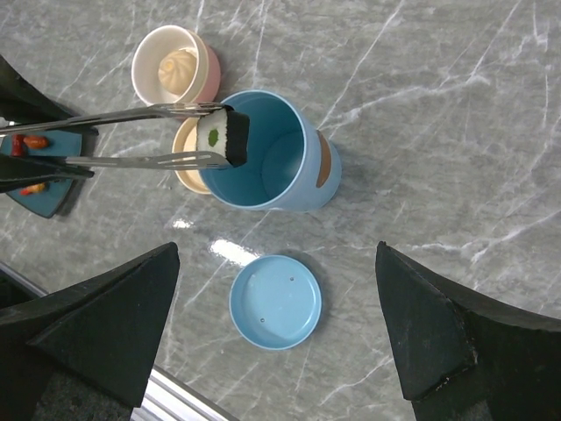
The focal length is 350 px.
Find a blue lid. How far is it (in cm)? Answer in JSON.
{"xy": [275, 294], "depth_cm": 43.9}
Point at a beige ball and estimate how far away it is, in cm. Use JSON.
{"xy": [178, 66], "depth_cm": 45.2}
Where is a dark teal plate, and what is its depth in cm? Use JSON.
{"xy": [65, 144], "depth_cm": 56.4}
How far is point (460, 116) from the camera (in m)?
0.385
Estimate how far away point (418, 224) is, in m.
0.397
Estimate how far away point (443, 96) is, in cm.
39.1
